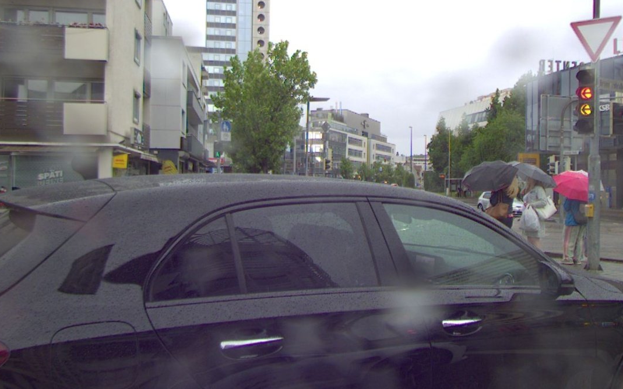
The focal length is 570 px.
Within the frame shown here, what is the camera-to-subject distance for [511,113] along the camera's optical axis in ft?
223

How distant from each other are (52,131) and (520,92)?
2529 inches

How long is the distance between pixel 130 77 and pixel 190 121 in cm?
2085

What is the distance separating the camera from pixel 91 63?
2336 centimetres

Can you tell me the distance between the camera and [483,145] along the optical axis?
69.2 metres

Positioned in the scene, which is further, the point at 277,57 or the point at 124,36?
the point at 277,57

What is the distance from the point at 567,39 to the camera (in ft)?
32.8

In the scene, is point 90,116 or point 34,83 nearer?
point 90,116

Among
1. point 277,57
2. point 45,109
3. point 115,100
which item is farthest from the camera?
point 277,57

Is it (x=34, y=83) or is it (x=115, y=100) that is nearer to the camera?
(x=115, y=100)

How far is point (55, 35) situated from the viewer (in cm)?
2146

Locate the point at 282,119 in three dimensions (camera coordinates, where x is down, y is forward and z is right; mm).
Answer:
(-4394, 34531, -1760)

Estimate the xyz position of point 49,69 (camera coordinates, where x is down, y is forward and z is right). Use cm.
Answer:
(-488, 2314, -1062)

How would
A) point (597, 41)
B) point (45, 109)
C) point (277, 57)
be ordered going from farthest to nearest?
point (277, 57), point (45, 109), point (597, 41)

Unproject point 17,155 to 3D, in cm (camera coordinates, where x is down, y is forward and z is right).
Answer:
(-145, 2169, -1114)

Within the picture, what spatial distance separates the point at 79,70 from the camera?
2330cm

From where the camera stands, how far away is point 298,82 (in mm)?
30641

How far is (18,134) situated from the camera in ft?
71.3

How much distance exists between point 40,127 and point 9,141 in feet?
4.15

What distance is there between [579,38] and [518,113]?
220 feet

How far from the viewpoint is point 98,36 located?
70.8 feet

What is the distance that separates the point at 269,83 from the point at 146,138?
24.5ft

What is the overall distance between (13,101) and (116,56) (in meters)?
4.63
